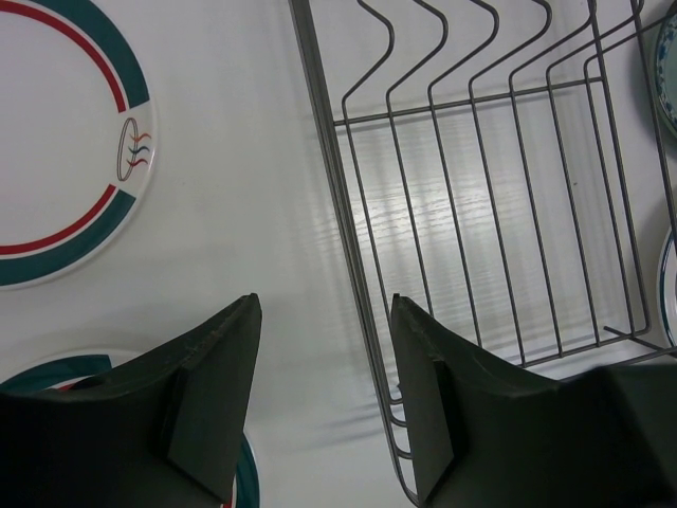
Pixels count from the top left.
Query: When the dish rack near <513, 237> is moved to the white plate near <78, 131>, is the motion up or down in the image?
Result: up
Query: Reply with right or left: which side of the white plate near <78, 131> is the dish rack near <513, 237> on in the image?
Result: right
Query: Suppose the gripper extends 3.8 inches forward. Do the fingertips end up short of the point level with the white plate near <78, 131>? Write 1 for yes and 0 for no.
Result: 1
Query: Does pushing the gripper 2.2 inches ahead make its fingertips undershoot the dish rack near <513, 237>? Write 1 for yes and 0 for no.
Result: 1
